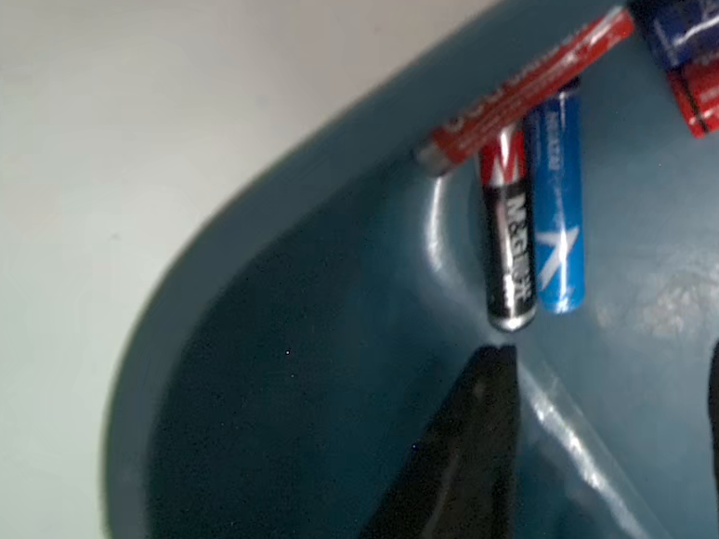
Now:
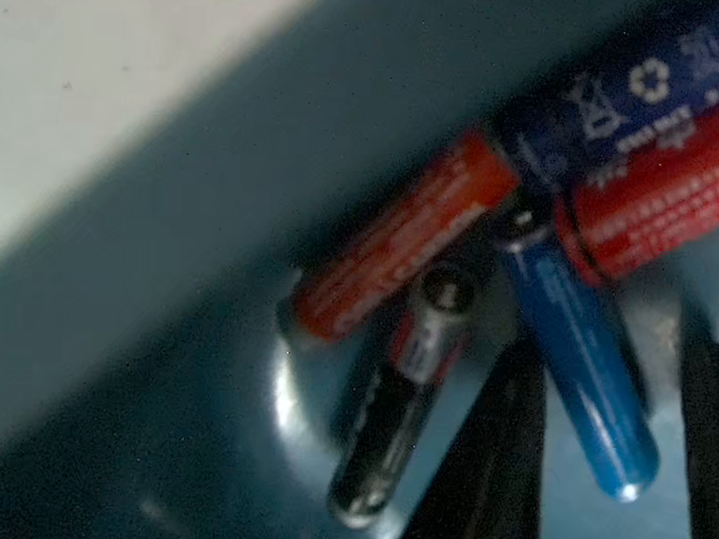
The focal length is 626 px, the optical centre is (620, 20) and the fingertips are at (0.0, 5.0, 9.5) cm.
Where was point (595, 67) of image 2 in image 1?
out of view
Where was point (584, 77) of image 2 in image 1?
out of view
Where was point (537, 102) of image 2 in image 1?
out of view
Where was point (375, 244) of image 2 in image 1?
[519, 86]
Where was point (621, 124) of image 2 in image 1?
out of view
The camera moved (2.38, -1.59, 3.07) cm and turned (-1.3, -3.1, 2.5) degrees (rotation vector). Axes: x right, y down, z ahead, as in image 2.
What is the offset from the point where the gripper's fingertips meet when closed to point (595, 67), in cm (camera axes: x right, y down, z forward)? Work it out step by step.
Match in image 1: out of view, so can't triangulate
Depth by eye ≈ 7.8 cm
Right of the camera = (x - centre x) × depth / focal length = (595 - 620) × 7.8 / 626 = -0.3 cm
Down from the camera = (y - centre y) × depth / focal length = (67 - 20) × 7.8 / 626 = 0.6 cm
Offset = (right, down, depth) - fingertips = (-0.3, 0.6, 7.8) - (0.0, 5.0, 9.5) = (-0.3, -4.4, -1.7) cm
Between the fingers? no
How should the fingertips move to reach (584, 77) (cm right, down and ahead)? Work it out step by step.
Match in image 1: out of view, so can't triangulate
Depth by eye ≈ 7.8 cm
Right of the camera = (x - centre x) × depth / focal length = (584 - 620) × 7.8 / 626 = -0.4 cm
Down from the camera = (y - centre y) × depth / focal length = (77 - 20) × 7.8 / 626 = 0.7 cm
Offset = (right, down, depth) - fingertips = (-0.4, 0.7, 7.8) - (0.0, 5.0, 9.5) = (-0.4, -4.3, -1.7) cm
Between the fingers? no
